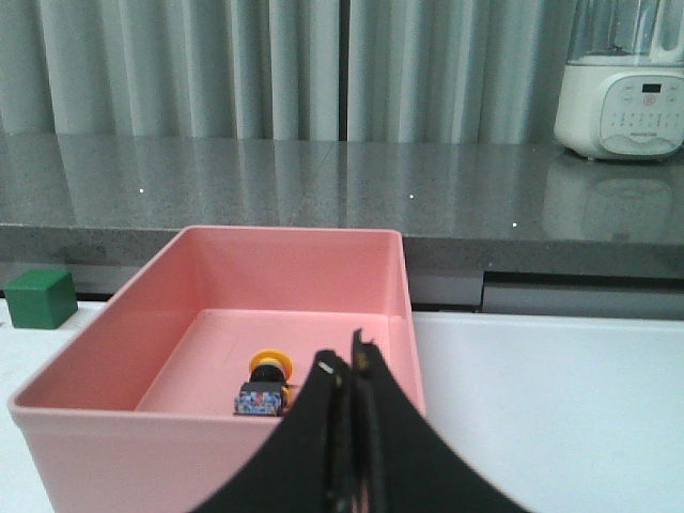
I need the approach-axis distance from the fingertips to the pink bin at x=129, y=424. I need it in m.
0.141

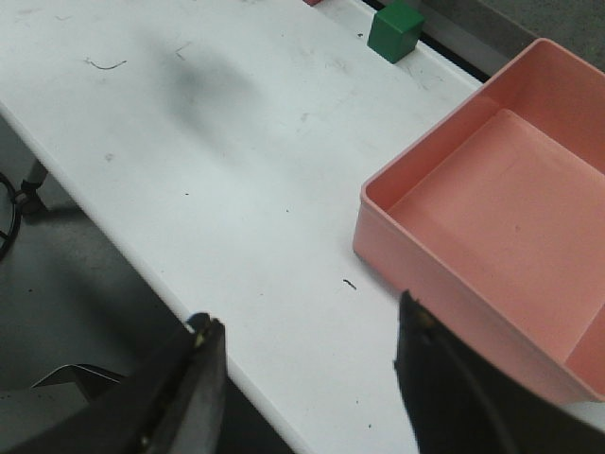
I need the approach-axis distance from the fingertips to the pink bin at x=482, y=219. I need it in m.
0.374

